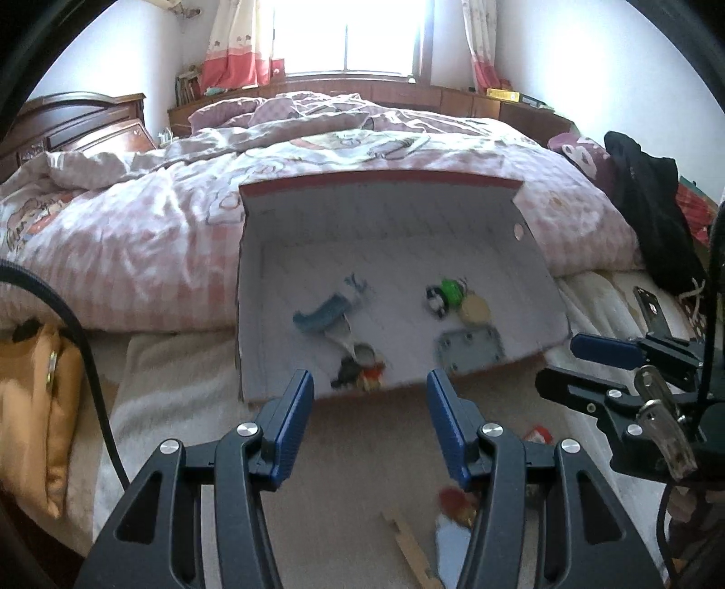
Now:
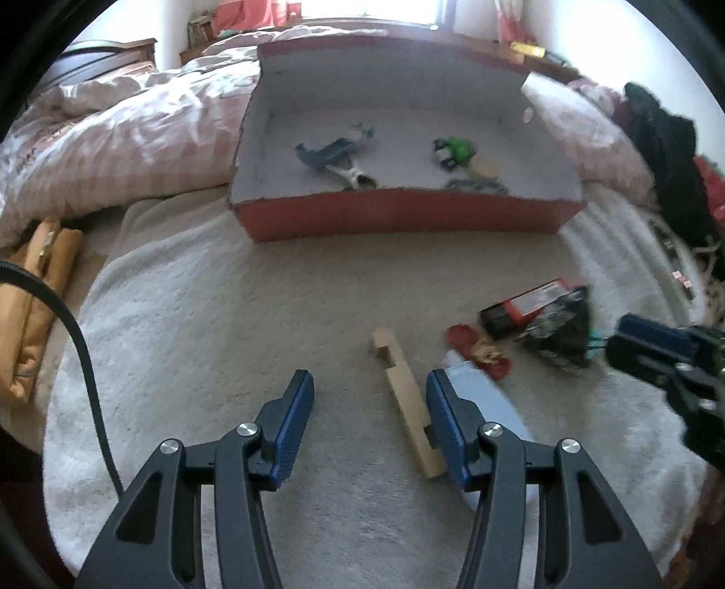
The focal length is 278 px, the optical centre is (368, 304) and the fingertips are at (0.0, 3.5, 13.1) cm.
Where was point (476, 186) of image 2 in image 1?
[468, 334]
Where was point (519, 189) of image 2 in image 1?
[510, 330]
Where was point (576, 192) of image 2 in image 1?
[563, 327]
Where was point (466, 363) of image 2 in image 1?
[453, 523]
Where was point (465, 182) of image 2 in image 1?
[457, 331]
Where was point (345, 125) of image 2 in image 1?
[339, 271]
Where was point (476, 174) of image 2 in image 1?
[468, 321]
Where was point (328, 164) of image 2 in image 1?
[326, 331]
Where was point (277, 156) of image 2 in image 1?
[274, 308]
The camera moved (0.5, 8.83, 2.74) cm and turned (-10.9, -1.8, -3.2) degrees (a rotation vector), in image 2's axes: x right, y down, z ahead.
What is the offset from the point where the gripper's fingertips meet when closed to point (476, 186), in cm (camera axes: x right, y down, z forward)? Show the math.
Match in image 1: (468, 334)
Lens distortion: too large to triangulate
Depth ≈ 21.1 cm
Right of the camera ≈ 9.3 cm
Down from the camera ≈ -10.1 cm
From the fingertips = (right, down, depth) − fingertips = (9.3, -10.1, 21.1) − (0.0, 3.5, 13.1) = (9.3, -13.6, 8.0) cm
Between the fingers? no
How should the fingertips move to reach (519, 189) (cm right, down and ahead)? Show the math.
Match in image 1: (510, 330)
Lens distortion: too large to triangulate
Depth ≈ 22.4 cm
Right of the camera ≈ 14.7 cm
Down from the camera ≈ -11.1 cm
From the fingertips = (right, down, depth) − fingertips = (14.7, -11.1, 22.4) − (0.0, 3.5, 13.1) = (14.7, -14.6, 9.3) cm
Between the fingers? no
